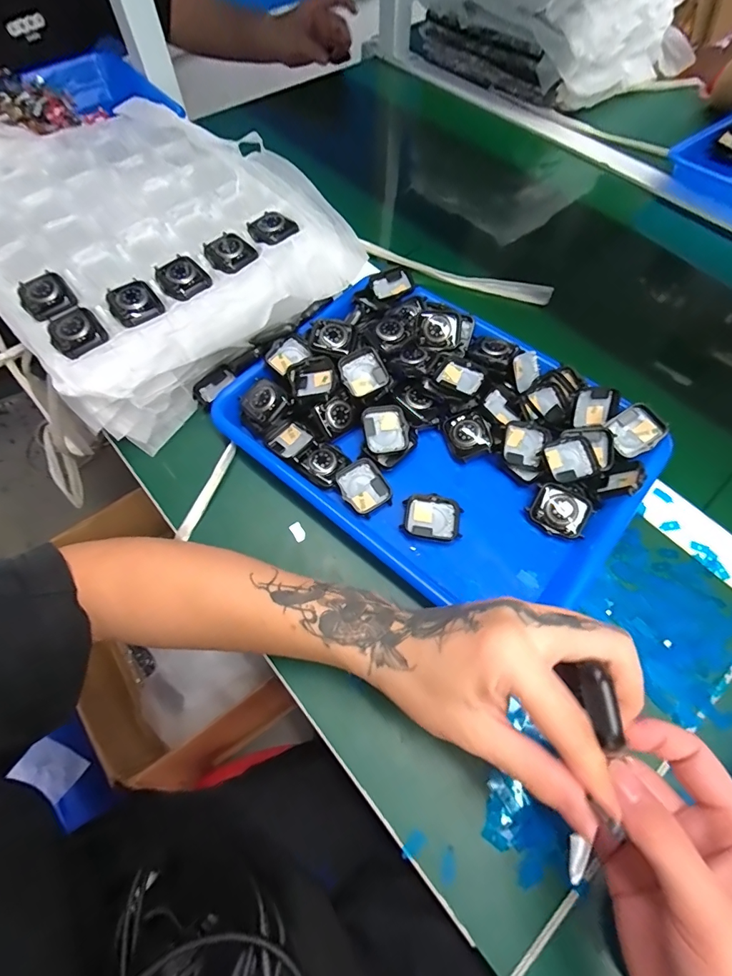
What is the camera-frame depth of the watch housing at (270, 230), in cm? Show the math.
Edges: (255, 241), (292, 220)
Actual size across the view: about 4.1 cm
Size in pixels = sqrt((292 - 255)^2 + (241 - 220)^2) = 43 px
Focal length: about 420 px
Depth = focal length * actual size / size in pixels = 420 * 4.1 / 43 = 40.0 cm
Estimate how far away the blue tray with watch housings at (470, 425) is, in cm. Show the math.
Edges: (276, 343), (610, 555)
Actual size across the view: about 34.3 cm
Size in pixels = sqrt((610 - 276)^2 + (555 - 343)^2) = 396 px
Depth = focal length * actual size / size in pixels = 420 * 34.3 / 396 = 36.4 cm
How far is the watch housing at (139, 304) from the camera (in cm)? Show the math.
Edges: (111, 314), (156, 294)
Actual size across the view: about 4.2 cm
Size in pixels = sqrt((156 - 111)^2 + (314 - 294)^2) = 49 px
Depth = focal length * actual size / size in pixels = 420 * 4.2 / 49 = 36.0 cm
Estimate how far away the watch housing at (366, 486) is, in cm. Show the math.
Edges: (348, 465), (377, 509)
Actual size across the view: about 4.4 cm
Size in pixels = sqrt((377 - 348)^2 + (509 - 465)^2) = 53 px
Depth = focal length * actual size / size in pixels = 420 * 4.4 / 53 = 34.9 cm
